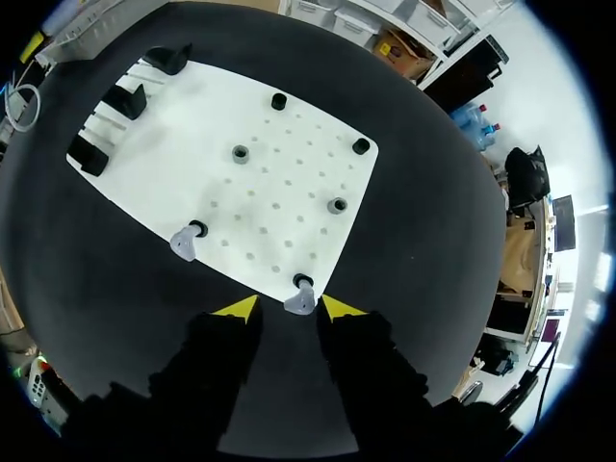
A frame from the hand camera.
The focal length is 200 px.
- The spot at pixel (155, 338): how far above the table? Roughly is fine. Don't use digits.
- zero millimetres
